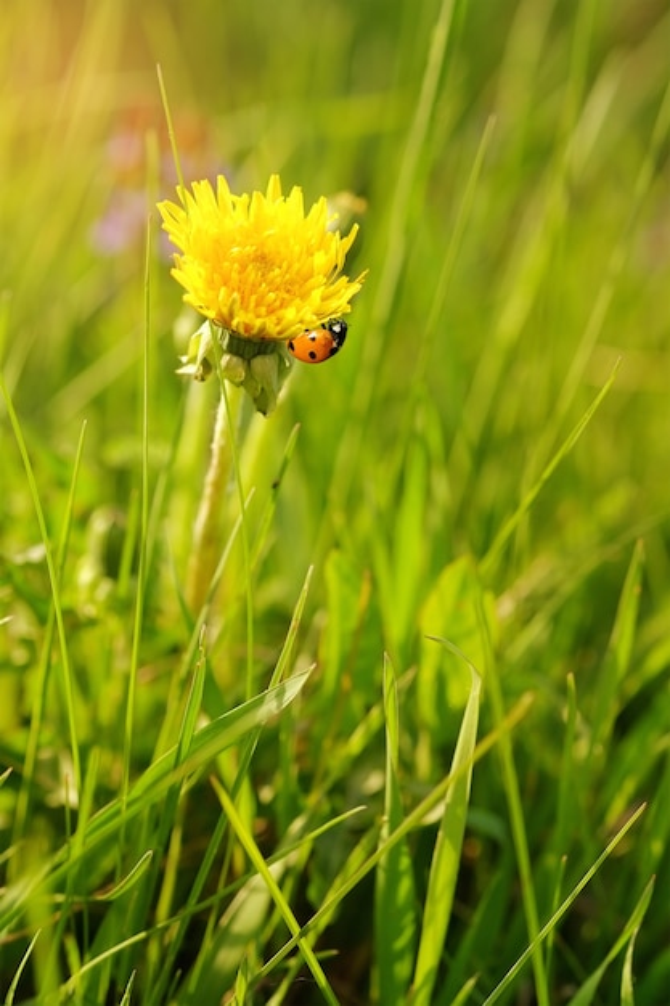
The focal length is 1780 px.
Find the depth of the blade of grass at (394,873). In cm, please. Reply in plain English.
In camera coordinates, the blade of grass at (394,873) has a depth of 23.1 centimeters.

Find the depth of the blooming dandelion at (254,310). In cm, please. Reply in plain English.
In camera coordinates, the blooming dandelion at (254,310) has a depth of 20.9 centimeters.

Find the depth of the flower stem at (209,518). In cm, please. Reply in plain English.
In camera coordinates, the flower stem at (209,518) has a depth of 24.6 centimeters.

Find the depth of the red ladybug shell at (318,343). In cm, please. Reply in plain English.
In camera coordinates, the red ladybug shell at (318,343) has a depth of 22.0 centimeters.

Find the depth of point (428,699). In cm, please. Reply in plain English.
In camera coordinates, point (428,699) has a depth of 26.4 centimeters.

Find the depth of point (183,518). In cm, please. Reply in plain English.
In camera coordinates, point (183,518) has a depth of 29.2 centimeters.

